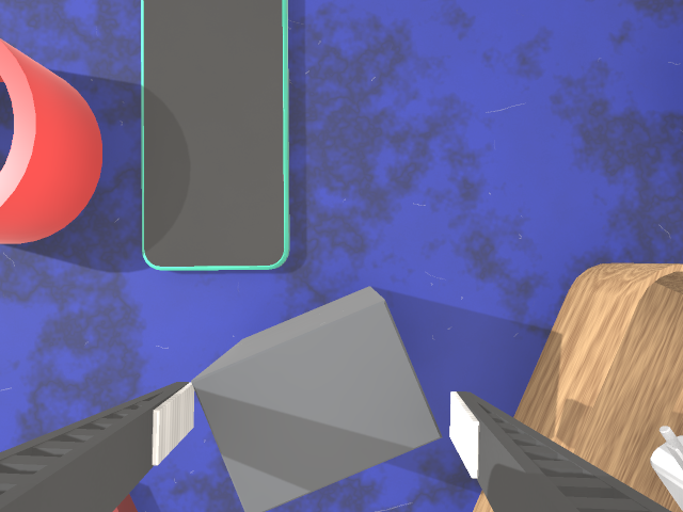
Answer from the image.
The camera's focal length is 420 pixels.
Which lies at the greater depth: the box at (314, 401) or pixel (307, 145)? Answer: Pixel (307, 145)
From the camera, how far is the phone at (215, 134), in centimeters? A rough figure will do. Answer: 21 centimeters
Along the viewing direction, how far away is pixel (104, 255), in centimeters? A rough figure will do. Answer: 22 centimeters
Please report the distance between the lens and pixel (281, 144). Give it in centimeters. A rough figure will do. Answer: 21 centimeters
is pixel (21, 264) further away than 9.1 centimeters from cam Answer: Yes
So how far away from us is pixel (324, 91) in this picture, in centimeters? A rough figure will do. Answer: 22 centimeters
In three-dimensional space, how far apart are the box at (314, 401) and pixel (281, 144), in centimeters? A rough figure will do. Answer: 13 centimeters
